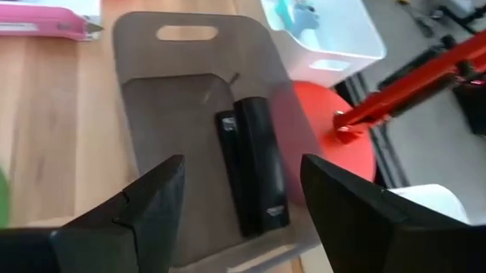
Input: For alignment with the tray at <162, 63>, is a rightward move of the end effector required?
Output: no
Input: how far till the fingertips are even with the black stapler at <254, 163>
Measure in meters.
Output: approximately 0.112 m
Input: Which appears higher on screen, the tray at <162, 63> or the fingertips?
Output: the tray at <162, 63>
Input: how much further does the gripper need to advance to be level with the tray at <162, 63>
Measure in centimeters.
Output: approximately 17.9 cm
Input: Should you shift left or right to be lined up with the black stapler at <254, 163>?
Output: right
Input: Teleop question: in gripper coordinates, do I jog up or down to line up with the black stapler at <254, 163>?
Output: down
